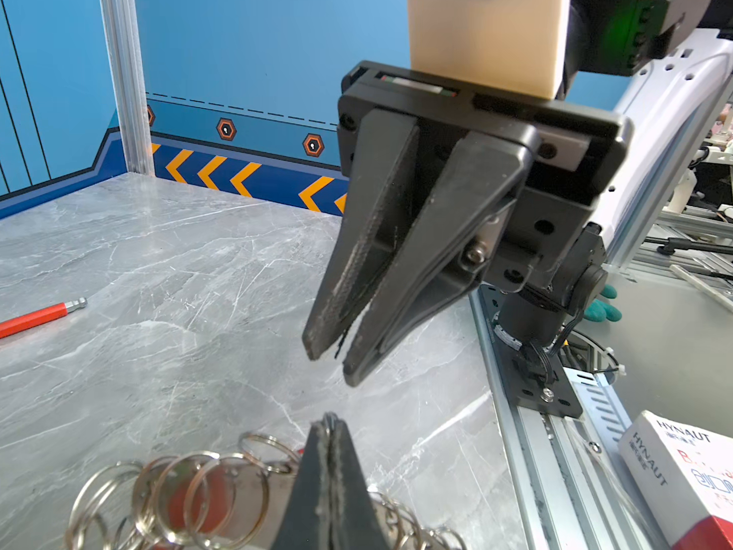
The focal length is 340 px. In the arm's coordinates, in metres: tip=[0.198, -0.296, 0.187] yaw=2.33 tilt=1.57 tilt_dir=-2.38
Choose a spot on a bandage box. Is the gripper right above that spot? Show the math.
Bandage box: at (727, 496)
Spot straight below the gripper: below the picture
Error right in the picture ≈ 0.294 m
Error up in the picture ≈ 0.071 m
Picture right, in the arm's axes = (cos(yaw), sin(yaw)) = (cos(2.33), sin(2.33)) = (-0.688, 0.725)
Picture up, in the arm's axes = (-sin(yaw), cos(yaw)) = (-0.725, -0.688)
Move = error right * picture right + error up * picture up = 0.294 * (-0.688, 0.725) + 0.071 * (-0.725, -0.688) = (-0.254, 0.164) m
Goal = tip + move = (0.198, -0.296) + (-0.254, 0.164) = (-0.056, -0.132) m
Distance to move = sqrt((-0.254)^2 + 0.164^2) = 0.302 m
Lined up (within 0.02 m)? 0.302 >= 0.02, so no
